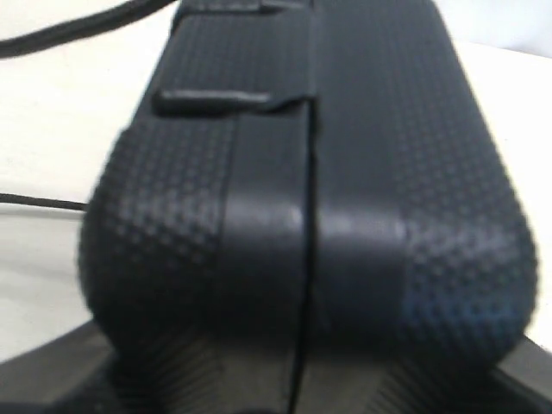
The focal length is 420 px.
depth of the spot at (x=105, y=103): 39 cm
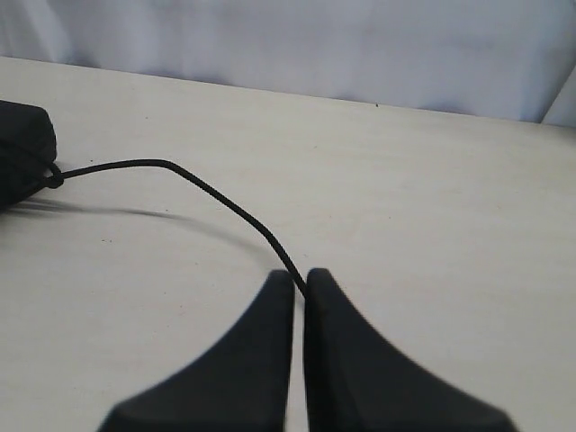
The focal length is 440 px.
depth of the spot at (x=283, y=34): 66 cm
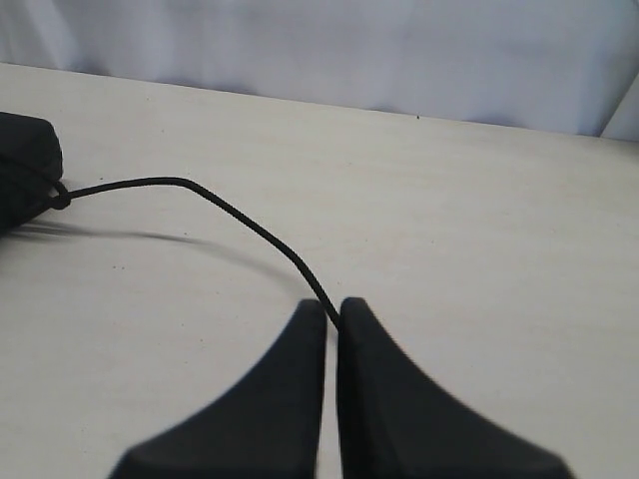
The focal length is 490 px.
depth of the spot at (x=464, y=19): 64 cm
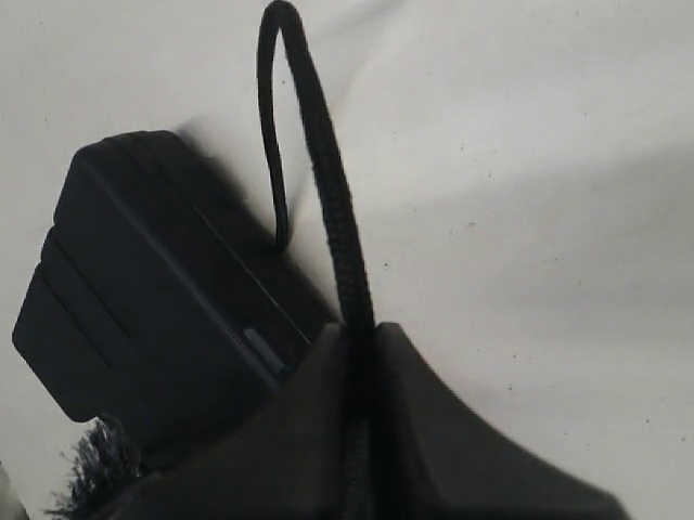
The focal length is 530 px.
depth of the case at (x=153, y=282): 25 cm
